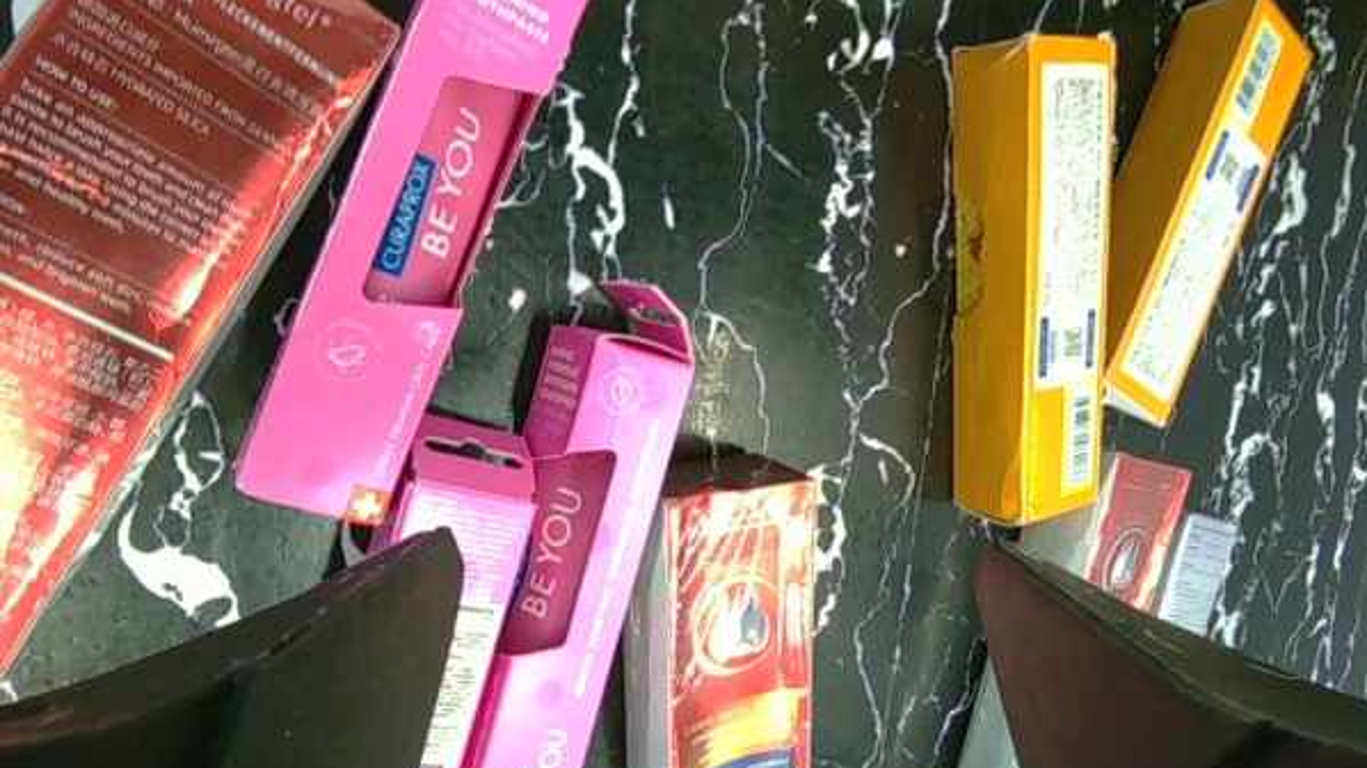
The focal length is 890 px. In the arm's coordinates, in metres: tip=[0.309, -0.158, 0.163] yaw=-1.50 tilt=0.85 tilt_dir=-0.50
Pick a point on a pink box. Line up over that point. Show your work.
Pink box: pixel (611, 392)
Spot straight below the gripper: (484, 437)
Offset right in the picture: about 0.031 m
Offset up in the picture: about 0.015 m
Picture right, in the arm's axes = (cos(yaw), sin(yaw)) = (cos(-1.50), sin(-1.50)) = (0.071, -0.997)
Picture up, in the arm's axes = (-sin(yaw), cos(yaw)) = (0.997, 0.071)
Move = offset right * picture right + offset up * picture up = 0.031 * (0.071, -0.997) + 0.015 * (0.997, 0.071) = (0.017, -0.030) m
Target = tip + move = (0.309, -0.158) + (0.017, -0.030) = (0.326, -0.188) m
Distance to move = sqrt(0.017^2 + (-0.030)^2) = 0.034 m
Lined up before the move (within 0.02 m)? 0.034 >= 0.02, so no
